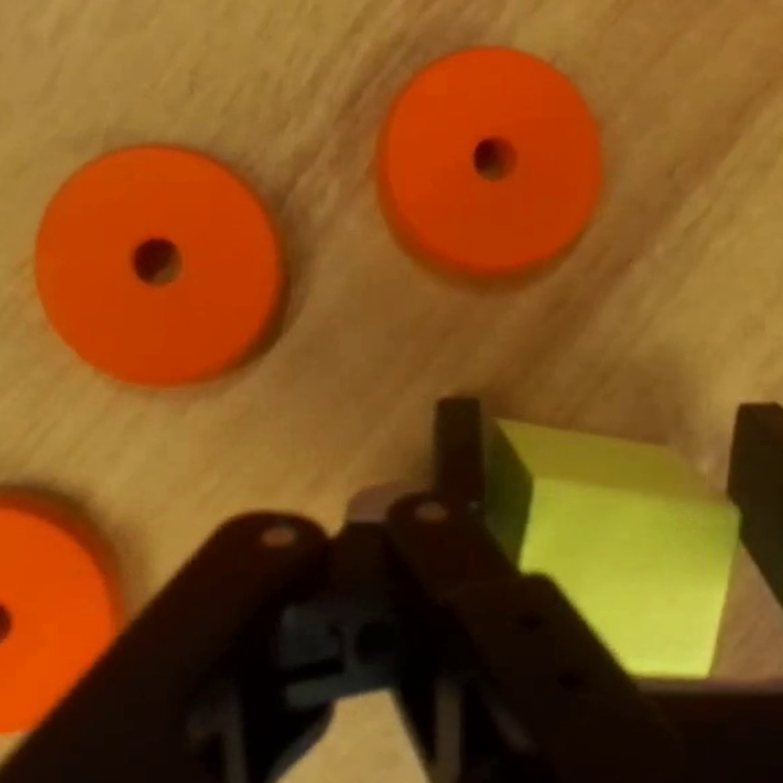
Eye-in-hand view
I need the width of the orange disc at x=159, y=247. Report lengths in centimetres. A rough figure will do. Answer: 4 centimetres
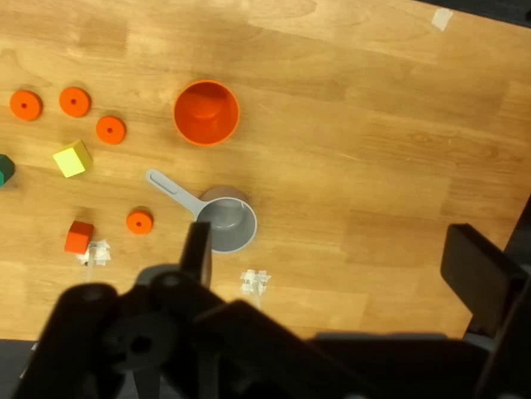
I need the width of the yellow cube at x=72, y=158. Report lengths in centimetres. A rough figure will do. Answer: 4 centimetres
